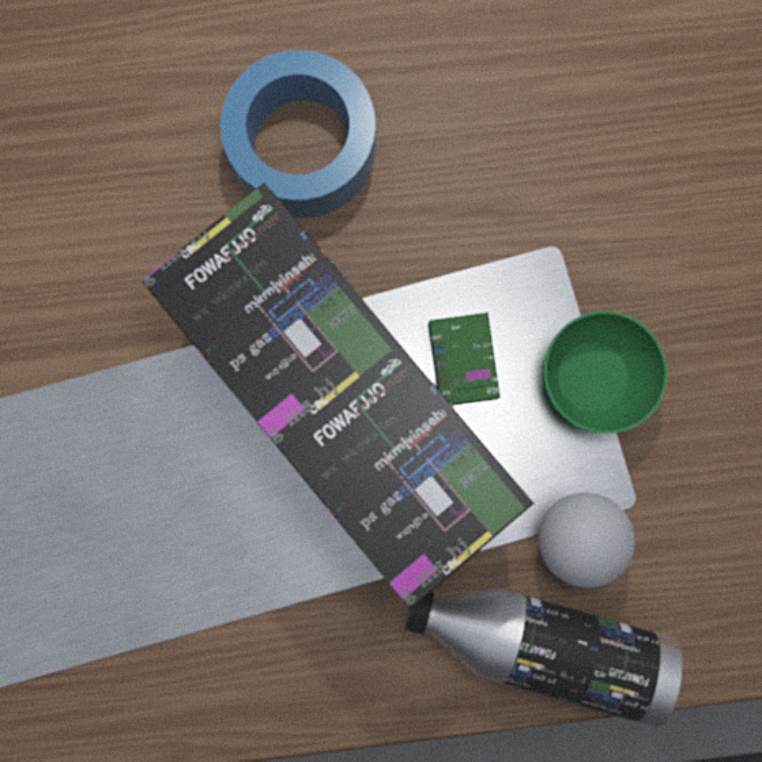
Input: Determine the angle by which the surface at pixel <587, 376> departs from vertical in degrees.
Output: Approx. 90 deg.
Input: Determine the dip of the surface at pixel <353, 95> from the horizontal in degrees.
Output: Approx. 0 deg.
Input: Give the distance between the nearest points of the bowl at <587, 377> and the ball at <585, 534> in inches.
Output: Approx. 1.7 inches.
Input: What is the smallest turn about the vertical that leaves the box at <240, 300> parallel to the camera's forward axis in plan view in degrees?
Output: Approx. 40 deg.
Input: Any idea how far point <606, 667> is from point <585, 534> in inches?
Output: Approx. 3.5 inches.
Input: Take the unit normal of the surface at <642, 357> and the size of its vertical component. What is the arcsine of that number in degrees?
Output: Approx. 26 deg.
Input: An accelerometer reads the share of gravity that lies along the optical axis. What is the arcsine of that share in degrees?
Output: Approx. 85 deg.
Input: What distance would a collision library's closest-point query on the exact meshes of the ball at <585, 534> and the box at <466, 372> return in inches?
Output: Approx. 3.3 inches.
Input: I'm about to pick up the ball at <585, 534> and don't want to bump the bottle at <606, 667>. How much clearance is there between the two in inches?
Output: Approx. 0.6 inches.
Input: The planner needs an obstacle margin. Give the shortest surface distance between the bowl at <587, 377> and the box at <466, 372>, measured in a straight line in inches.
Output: Approx. 1.2 inches.
